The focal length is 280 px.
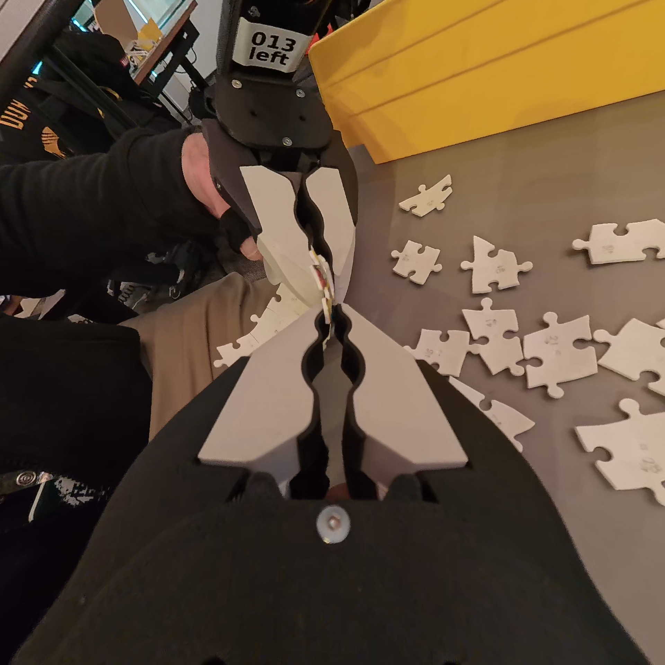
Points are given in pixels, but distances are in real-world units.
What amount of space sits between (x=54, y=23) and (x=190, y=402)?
625 millimetres

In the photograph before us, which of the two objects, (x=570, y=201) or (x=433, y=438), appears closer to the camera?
(x=433, y=438)

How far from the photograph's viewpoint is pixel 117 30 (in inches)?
70.65

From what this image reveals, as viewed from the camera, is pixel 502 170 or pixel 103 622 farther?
pixel 502 170

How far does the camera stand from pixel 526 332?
0.144m

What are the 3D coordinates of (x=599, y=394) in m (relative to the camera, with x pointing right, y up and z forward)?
(0.115, -0.027, 0.120)

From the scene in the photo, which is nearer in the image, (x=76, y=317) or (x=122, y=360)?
(x=122, y=360)

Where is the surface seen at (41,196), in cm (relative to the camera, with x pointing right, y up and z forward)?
(-29.1, 13.6, 27.8)

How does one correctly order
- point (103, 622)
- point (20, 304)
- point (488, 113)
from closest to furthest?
1. point (103, 622)
2. point (488, 113)
3. point (20, 304)

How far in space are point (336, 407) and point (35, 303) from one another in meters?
1.445

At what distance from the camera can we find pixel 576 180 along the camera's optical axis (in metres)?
0.164

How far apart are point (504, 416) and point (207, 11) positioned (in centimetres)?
550.3

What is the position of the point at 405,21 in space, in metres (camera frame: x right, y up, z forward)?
(0.042, 0.178, 0.160)

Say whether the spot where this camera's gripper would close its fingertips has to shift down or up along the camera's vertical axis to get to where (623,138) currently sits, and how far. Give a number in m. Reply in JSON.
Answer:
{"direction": "up", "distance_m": 0.096}

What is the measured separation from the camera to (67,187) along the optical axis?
0.273 meters

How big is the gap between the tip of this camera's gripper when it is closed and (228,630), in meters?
0.128

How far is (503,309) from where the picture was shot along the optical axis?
15.4 cm

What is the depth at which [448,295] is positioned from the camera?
17.5 cm

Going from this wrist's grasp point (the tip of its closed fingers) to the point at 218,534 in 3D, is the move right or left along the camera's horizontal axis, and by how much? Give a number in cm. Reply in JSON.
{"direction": "left", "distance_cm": 2.0}

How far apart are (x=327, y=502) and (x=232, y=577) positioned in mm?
18

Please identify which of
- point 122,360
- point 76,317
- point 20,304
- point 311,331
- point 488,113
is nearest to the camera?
point 311,331

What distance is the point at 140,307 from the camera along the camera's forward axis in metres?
2.121

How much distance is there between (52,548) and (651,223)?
398mm

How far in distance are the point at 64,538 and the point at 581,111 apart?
0.449m

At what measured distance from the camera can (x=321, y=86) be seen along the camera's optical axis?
0.207m

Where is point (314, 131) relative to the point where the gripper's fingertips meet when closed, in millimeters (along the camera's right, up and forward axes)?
(-12, 113, 25)

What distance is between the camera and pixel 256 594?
4.2cm
